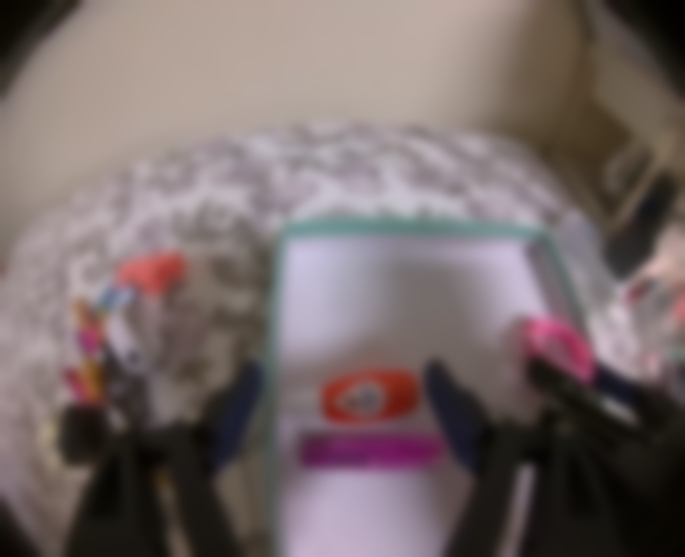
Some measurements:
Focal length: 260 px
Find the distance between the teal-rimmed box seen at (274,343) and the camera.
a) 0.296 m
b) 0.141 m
b
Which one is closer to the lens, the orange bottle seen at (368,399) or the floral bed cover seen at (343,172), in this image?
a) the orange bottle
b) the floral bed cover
a
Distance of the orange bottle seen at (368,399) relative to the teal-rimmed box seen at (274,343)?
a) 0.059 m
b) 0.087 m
a
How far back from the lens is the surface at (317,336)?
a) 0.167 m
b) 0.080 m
a
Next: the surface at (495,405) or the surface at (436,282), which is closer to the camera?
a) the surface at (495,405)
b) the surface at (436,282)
a
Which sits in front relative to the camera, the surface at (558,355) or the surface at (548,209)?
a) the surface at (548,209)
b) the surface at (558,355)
b
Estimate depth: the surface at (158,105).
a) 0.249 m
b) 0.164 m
a
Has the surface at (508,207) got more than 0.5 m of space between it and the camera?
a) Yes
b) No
b
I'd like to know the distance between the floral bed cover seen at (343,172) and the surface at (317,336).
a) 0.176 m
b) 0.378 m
a
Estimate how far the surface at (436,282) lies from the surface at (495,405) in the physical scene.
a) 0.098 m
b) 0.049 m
a
